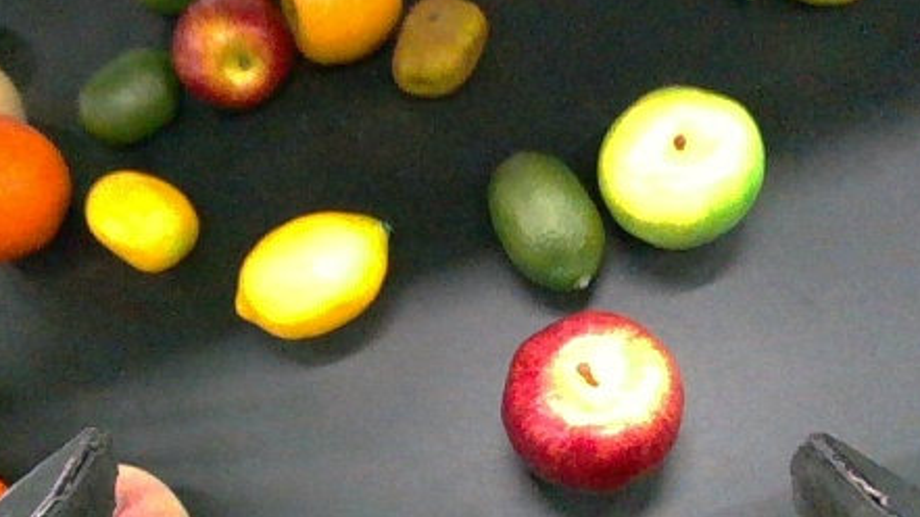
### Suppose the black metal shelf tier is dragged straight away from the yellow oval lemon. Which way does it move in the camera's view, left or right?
right

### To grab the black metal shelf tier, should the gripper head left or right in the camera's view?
right

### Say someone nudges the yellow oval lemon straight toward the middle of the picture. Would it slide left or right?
right

